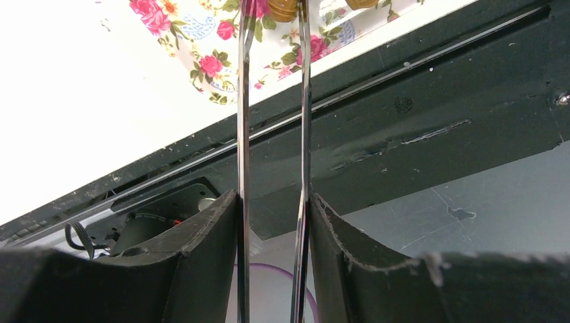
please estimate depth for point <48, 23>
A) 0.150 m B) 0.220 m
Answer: B
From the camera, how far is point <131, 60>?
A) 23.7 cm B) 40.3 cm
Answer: A
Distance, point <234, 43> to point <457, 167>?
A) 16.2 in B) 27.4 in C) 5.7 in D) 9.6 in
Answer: D
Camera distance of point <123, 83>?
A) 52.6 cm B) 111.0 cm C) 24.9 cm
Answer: C
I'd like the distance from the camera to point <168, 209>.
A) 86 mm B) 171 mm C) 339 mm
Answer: C
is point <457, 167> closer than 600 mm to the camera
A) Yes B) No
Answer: A
